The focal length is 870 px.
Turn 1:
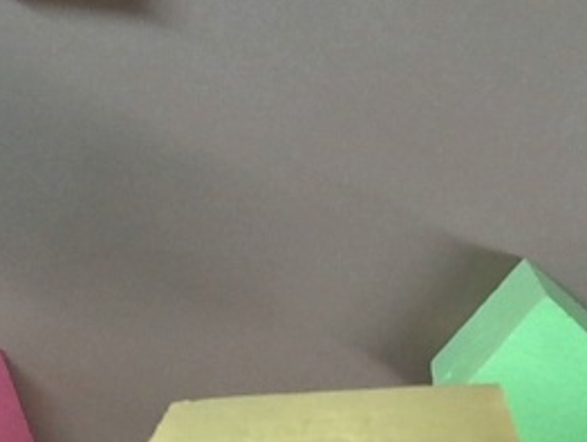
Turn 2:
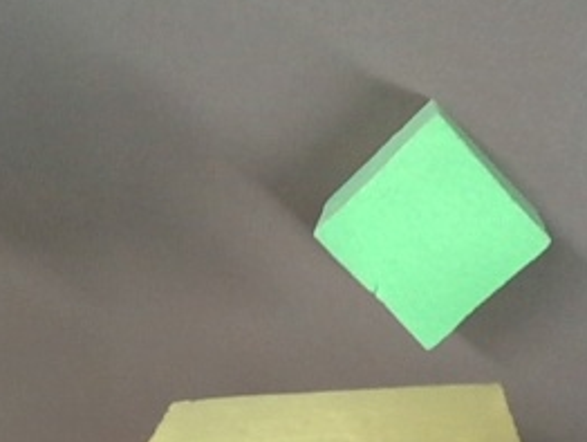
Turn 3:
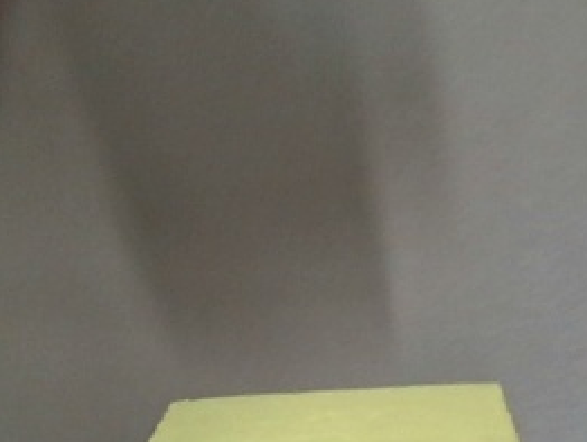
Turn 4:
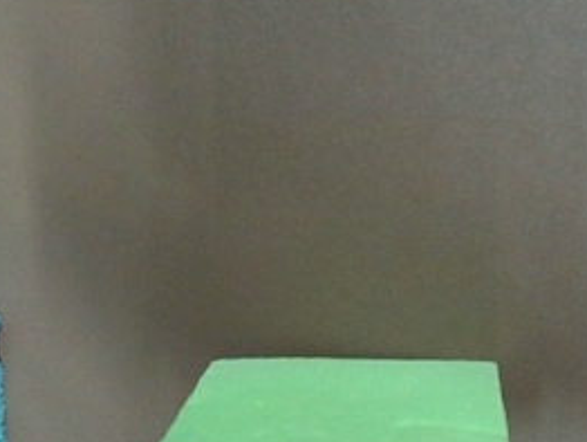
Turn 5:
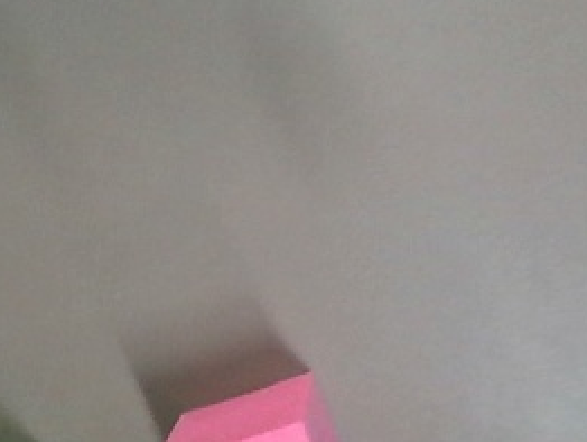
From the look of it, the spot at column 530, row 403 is 14.2 inches from the camera.
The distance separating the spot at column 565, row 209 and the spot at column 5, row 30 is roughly 9.2 inches.
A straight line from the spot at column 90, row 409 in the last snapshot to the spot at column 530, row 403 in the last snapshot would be 7.4 inches long.
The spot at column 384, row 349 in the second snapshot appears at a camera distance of 14.5 inches.
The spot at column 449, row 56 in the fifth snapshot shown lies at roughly 13.5 inches from the camera.
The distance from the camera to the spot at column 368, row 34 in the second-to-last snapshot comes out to 7.1 inches.
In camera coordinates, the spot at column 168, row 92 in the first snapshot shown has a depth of 14.4 inches.
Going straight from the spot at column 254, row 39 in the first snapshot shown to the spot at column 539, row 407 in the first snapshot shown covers 7.2 inches.
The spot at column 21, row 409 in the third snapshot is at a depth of 11.2 inches.
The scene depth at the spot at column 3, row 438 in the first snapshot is 15.1 inches.
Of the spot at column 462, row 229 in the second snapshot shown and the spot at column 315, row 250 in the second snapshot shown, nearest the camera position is the spot at column 462, row 229 in the second snapshot shown.
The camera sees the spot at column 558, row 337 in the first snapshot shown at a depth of 11.6 inches.
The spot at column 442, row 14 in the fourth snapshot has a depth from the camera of 6.9 inches.
